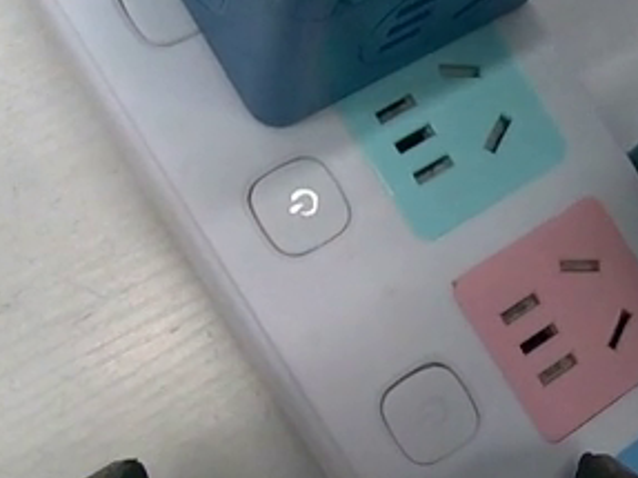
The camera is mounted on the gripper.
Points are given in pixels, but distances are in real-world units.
Input: Measure the straight-line distance from the spot at (x=407, y=174) to the spot at (x=519, y=112).
Output: approximately 0.024 meters
Input: I'd like to know the distance between the spot at (x=359, y=156) and the spot at (x=230, y=161).
Output: approximately 0.022 meters
Input: If you stretched a string from the spot at (x=203, y=212) straight to the spot at (x=245, y=110), how long would it be?
Output: approximately 0.019 meters
Input: what is distance of the spot at (x=167, y=419) to the camera
Output: approximately 0.167 meters
Input: If I'm looking through this camera, how far away is the spot at (x=407, y=174)?
Output: approximately 0.151 meters
Input: Give me the depth of the spot at (x=230, y=161).
Output: approximately 0.149 meters
